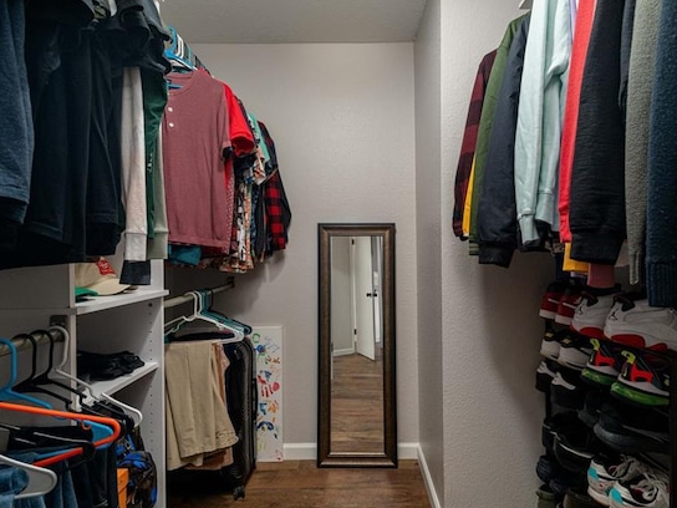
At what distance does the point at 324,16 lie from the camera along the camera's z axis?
7.20 feet

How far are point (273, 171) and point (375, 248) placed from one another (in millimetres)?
710

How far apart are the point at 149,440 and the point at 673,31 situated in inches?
68.4

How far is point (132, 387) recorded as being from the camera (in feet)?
4.99

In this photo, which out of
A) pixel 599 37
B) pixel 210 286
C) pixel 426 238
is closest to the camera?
pixel 599 37

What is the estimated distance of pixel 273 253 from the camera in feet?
8.04

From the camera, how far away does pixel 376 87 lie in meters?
2.43

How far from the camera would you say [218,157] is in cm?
164

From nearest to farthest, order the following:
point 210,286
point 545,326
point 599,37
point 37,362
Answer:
point 599,37 < point 37,362 < point 545,326 < point 210,286

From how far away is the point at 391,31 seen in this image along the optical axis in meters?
2.30

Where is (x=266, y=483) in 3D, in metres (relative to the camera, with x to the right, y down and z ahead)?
(-0.36, 1.16, 2.13)

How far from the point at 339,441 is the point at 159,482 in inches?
42.9

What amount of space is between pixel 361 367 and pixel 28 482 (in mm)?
1821

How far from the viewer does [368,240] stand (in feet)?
7.89

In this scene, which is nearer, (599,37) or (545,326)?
(599,37)

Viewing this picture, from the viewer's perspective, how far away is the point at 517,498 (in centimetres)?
165

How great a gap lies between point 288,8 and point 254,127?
67cm

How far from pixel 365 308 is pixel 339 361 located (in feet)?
1.10

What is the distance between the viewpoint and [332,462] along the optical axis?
2268 mm

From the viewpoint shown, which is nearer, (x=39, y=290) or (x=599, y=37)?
(x=599, y=37)

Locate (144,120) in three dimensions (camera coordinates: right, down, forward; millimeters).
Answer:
(-462, -321, 1027)

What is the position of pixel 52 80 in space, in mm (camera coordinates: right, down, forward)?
(-498, -304, 757)

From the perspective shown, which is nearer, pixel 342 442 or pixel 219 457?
pixel 219 457
